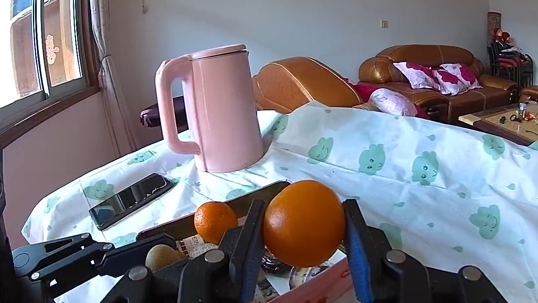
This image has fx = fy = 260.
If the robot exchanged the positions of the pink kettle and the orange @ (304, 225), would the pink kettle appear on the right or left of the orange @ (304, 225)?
Right.
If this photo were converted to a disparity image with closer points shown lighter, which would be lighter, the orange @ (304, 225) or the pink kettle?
The orange.
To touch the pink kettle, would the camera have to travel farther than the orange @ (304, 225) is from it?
Yes.
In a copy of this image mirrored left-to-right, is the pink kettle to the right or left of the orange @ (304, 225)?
Right.
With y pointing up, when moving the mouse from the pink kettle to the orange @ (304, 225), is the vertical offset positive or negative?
Negative.
